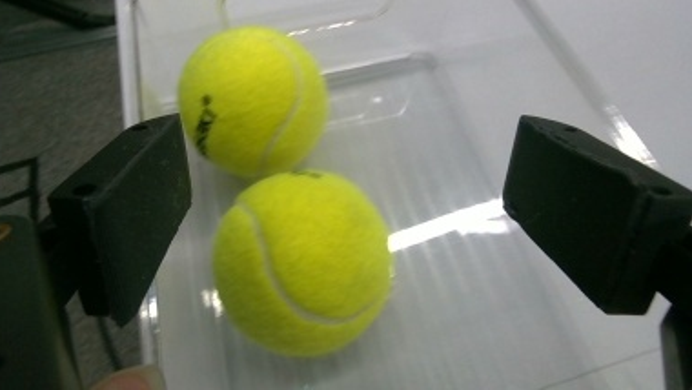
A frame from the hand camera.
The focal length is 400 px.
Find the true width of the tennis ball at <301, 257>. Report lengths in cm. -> approximately 6.2 cm
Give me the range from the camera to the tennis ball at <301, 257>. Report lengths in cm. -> approximately 12.8 cm
